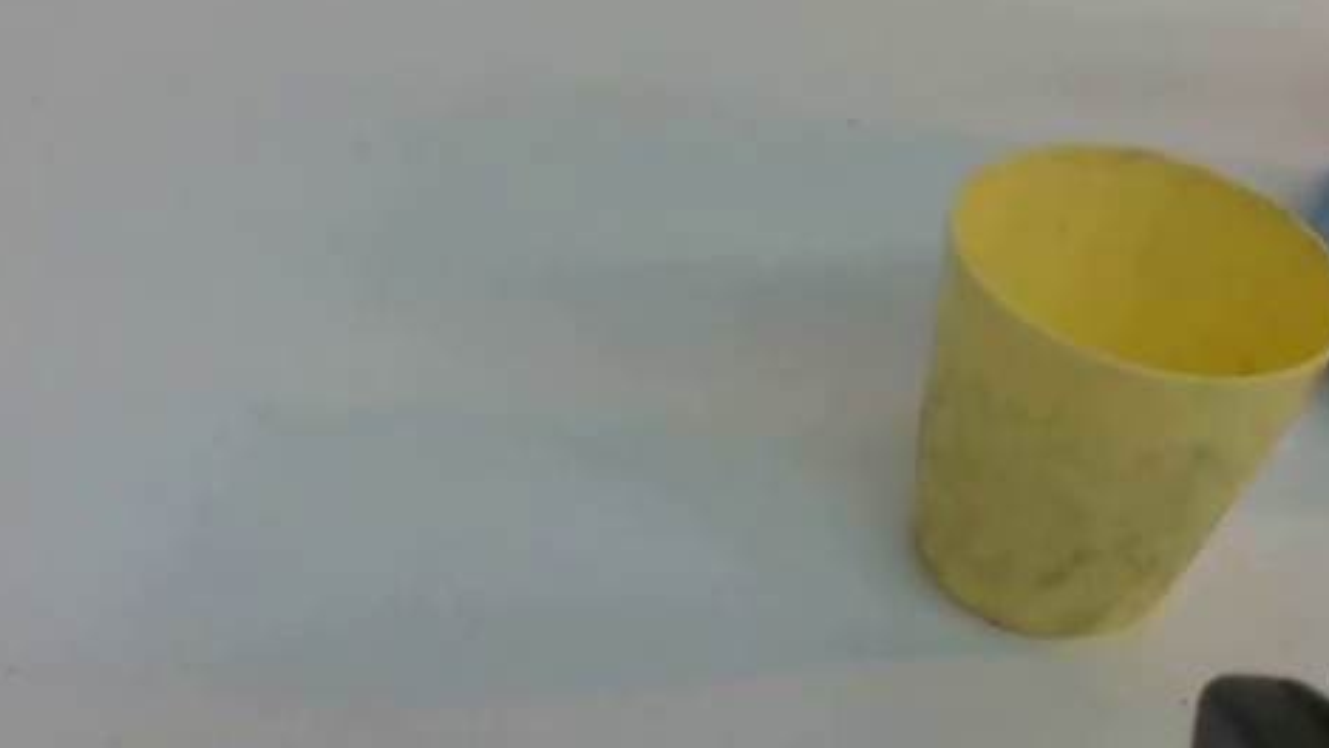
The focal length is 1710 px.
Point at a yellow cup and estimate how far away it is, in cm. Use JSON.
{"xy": [1120, 389], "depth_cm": 31.5}
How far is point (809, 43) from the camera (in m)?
0.57
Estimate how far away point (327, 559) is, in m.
0.37
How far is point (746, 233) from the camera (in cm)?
48.3
